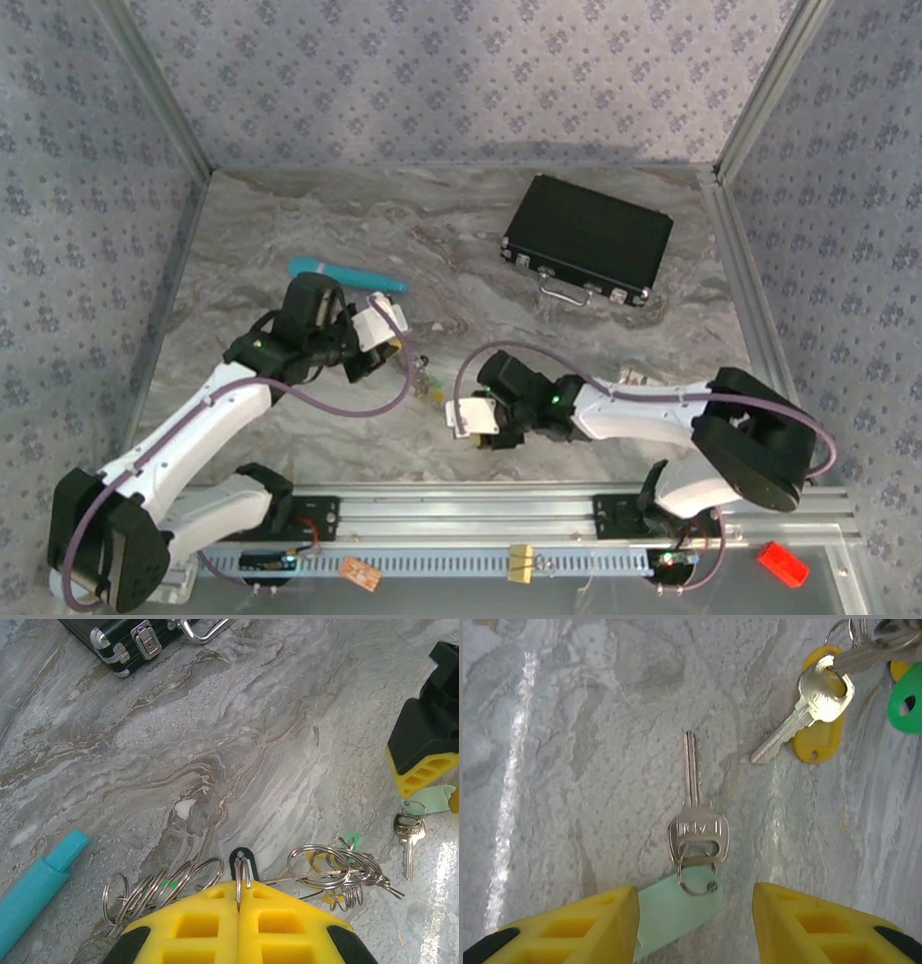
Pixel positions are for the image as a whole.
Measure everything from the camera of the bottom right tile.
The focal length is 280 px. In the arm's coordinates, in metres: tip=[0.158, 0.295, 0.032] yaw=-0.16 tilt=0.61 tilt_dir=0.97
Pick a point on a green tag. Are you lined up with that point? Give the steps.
Green tag: at (907, 701)
Spot straight below the gripper: (684, 887)
Offset right in the image ≈ 0.055 m
Offset up in the image ≈ 0.059 m
Image right, in the arm's axes = (cos(yaw), sin(yaw)) = (cos(-0.16), sin(-0.16)) = (0.987, -0.159)
Image up, in the arm's axes = (-sin(yaw), cos(yaw)) = (0.159, 0.987)
Move = offset right · image right + offset up · image up = 0.055 · (0.987, -0.159) + 0.059 · (0.159, 0.987) = (0.064, 0.049) m
Goal = tip + move = (0.158, 0.295) + (0.064, 0.049) = (0.222, 0.344) m
Length of the move = √(0.064² + 0.049²) = 0.081 m
Lined up (within 0.02 m)? 0.081 ≥ 0.02, so no
